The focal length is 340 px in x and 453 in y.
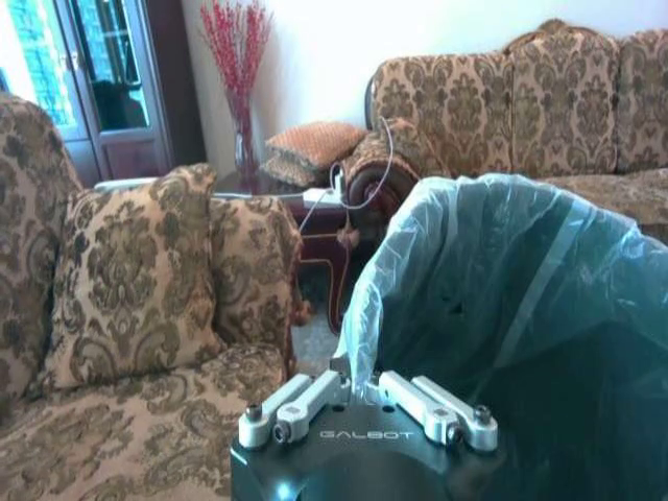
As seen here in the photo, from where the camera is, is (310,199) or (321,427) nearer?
(321,427)

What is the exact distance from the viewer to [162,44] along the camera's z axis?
1810 mm

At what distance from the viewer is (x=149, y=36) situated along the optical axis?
5.647 feet

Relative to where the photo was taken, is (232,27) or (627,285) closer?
(627,285)

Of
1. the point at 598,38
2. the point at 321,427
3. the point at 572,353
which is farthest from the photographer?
the point at 598,38

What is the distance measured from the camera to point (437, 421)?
126 millimetres

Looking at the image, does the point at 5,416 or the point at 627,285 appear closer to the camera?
the point at 627,285

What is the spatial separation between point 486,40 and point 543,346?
2.076m

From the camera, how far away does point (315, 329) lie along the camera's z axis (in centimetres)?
160.2

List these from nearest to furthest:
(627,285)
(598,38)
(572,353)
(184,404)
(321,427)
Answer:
(321,427)
(627,285)
(572,353)
(184,404)
(598,38)

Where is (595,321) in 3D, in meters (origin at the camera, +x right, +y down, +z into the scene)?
(0.173, 0.034, 0.230)

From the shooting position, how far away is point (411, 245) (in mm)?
207

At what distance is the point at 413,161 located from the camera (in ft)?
4.726

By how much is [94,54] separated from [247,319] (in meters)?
1.696

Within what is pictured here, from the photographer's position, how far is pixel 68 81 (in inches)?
70.99

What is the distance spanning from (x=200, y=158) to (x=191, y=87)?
0.324 m

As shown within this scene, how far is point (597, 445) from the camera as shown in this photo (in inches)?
9.55

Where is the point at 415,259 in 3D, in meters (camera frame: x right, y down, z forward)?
(0.046, 0.002, 0.210)

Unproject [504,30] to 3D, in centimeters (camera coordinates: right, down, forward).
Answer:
(93.4, -95.9, 192.9)

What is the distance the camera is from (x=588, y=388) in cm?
24.2

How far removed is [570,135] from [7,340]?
2246 millimetres

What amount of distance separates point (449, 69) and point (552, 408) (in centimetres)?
176.8

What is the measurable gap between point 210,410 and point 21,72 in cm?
212.9
